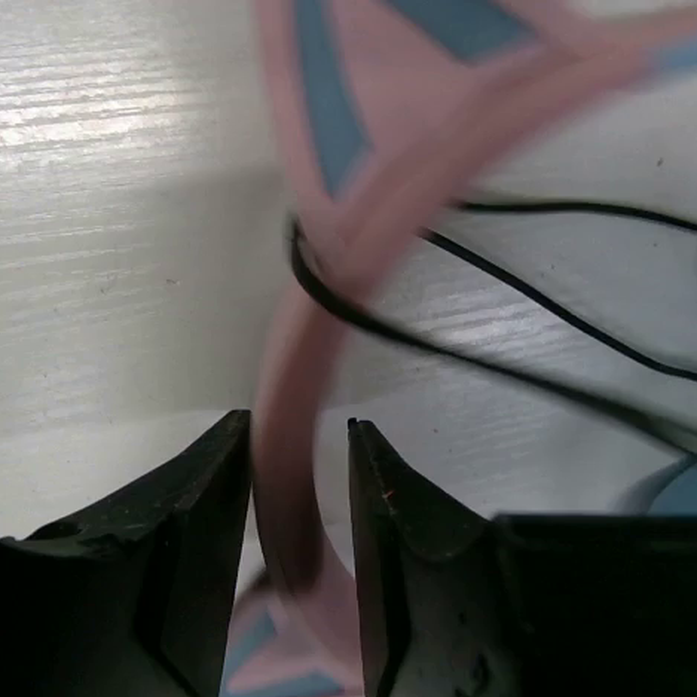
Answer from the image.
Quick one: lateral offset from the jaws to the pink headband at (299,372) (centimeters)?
0.1 cm to the right.

